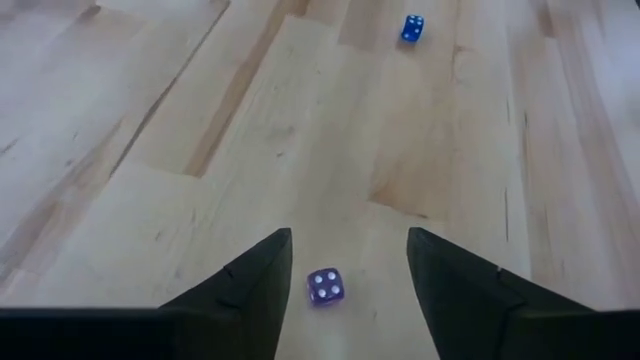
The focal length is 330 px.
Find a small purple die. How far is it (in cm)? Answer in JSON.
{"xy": [325, 285], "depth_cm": 14.0}
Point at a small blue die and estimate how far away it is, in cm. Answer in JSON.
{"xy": [414, 23], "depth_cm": 24.1}
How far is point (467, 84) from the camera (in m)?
0.232
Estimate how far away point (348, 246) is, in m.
0.160
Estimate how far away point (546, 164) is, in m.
0.202
